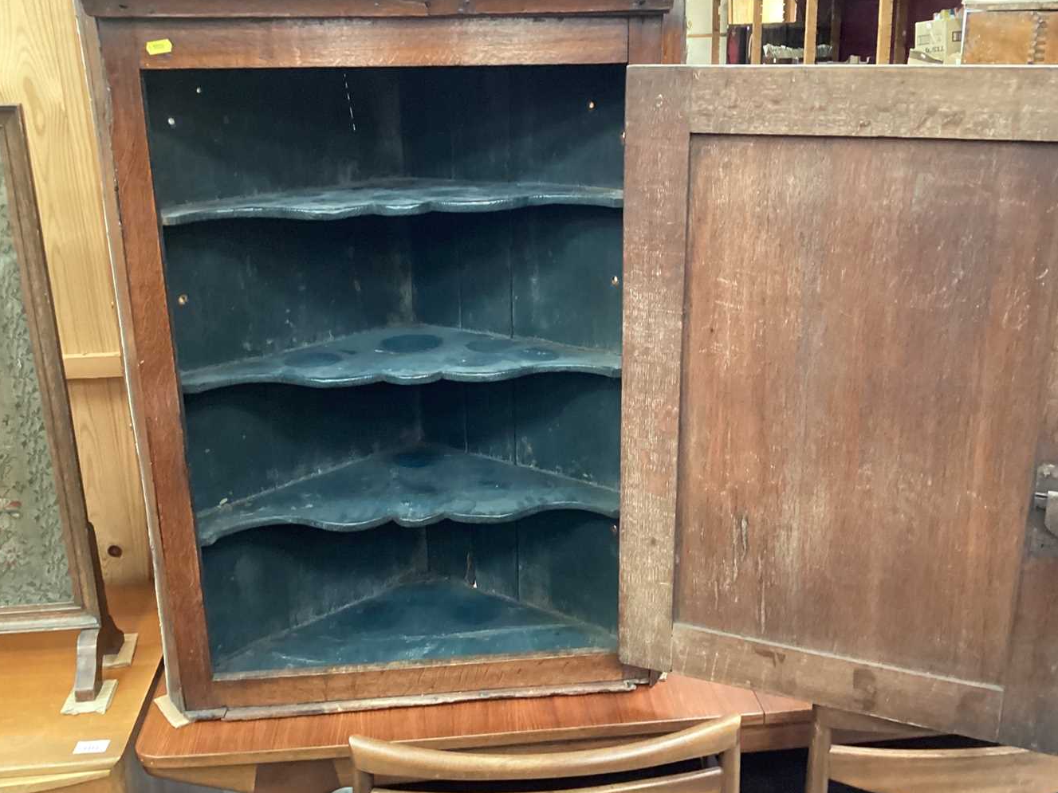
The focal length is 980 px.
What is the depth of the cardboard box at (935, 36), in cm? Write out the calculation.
Endpoints: (913, 36), (962, 36)
Actual span ≈ 19.1 cm
Span in the image = 962 - 913 = 49 px
Distance = focal length * actual span / span in the image = 980 * 19.1 / 49 = 382.0 cm
